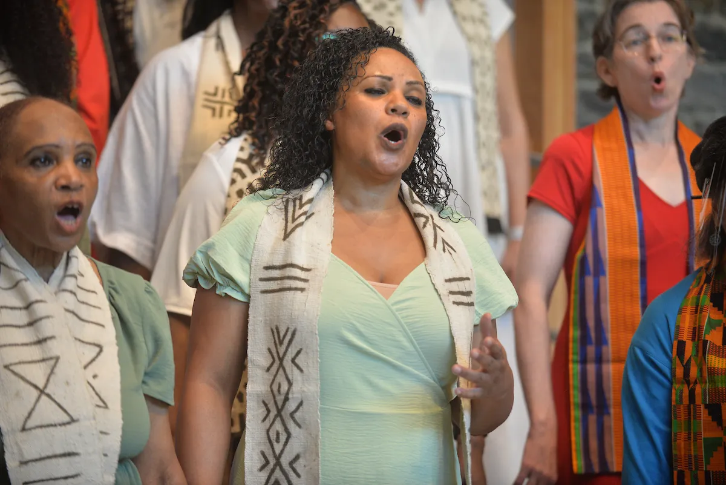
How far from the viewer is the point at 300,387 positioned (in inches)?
153

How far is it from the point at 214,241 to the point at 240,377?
0.93 ft

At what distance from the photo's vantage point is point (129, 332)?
14.6 feet

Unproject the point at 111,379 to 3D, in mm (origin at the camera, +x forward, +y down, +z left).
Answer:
(4238, 271, 500)

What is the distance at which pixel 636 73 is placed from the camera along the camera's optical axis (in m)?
5.75

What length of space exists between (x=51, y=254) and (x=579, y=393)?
172 centimetres

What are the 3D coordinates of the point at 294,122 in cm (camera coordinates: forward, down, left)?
(436, -25, 14)

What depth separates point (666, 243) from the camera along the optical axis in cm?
548

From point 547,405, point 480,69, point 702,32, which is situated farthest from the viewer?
point 702,32

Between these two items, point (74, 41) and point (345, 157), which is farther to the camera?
point (74, 41)

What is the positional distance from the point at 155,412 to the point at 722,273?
3.99ft

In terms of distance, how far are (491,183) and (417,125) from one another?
9.13 feet

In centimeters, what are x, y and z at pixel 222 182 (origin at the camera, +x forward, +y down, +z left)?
(532, -15, 35)

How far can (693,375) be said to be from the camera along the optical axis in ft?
14.1

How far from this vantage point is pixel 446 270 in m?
4.11

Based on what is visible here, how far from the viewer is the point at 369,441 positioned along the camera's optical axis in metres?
3.89

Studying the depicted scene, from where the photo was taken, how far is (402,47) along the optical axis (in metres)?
4.47

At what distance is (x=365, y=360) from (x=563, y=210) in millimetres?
1788

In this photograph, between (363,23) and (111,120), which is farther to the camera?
(111,120)

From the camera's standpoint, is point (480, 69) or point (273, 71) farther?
point (480, 69)

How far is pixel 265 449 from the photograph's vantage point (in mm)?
3914

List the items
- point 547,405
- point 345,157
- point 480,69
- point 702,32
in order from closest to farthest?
point 345,157 < point 547,405 < point 480,69 < point 702,32

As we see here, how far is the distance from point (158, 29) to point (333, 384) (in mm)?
3564
